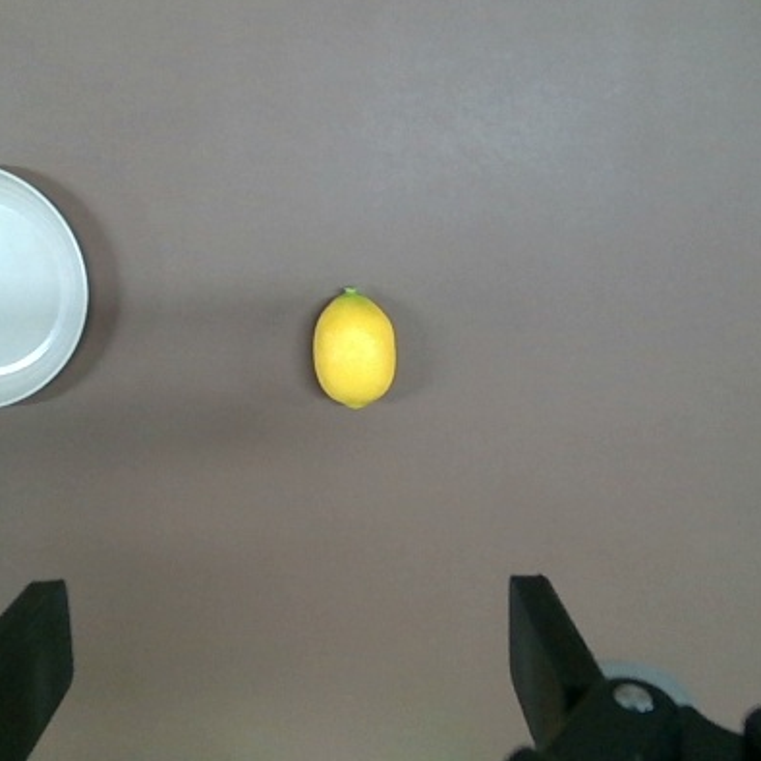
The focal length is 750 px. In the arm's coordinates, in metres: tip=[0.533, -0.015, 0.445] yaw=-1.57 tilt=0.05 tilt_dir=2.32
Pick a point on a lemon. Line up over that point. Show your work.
Lemon: at (354, 348)
Spot straight below the gripper: (338, 318)
Offset right in the image ~ 0.011 m
Offset up in the image ~ -0.021 m
Image right, in the arm's axes = (cos(yaw), sin(yaw)) = (cos(-1.57), sin(-1.57)) = (0.001, -1.000)
Image up, in the arm's axes = (-sin(yaw), cos(yaw)) = (1.000, 0.001)
Move = offset right * image right + offset up * image up = 0.011 * (0.001, -1.000) + (-0.021) * (1.000, 0.001) = (-0.021, -0.011) m
Target = tip + move = (0.533, -0.015) + (-0.021, -0.011) = (0.512, -0.026) m
Distance to move = sqrt((-0.021)**2 + (-0.011)**2) = 0.024 m
Already lined up (within 0.02 m)? 0.024 >= 0.02, so no
